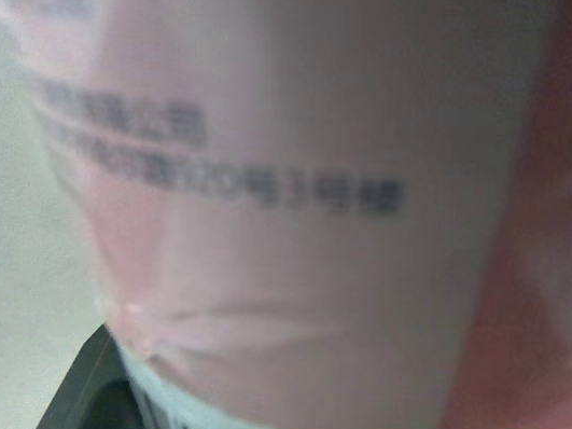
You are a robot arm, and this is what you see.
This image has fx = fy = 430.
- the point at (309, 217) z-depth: 8.3 cm
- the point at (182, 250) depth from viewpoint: 8.5 cm
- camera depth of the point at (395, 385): 8.7 cm
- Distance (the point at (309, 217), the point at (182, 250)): 2.6 cm
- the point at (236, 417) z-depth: 7.7 cm
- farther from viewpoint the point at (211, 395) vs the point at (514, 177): the point at (514, 177)
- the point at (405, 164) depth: 9.0 cm
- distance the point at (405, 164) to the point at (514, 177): 4.6 cm
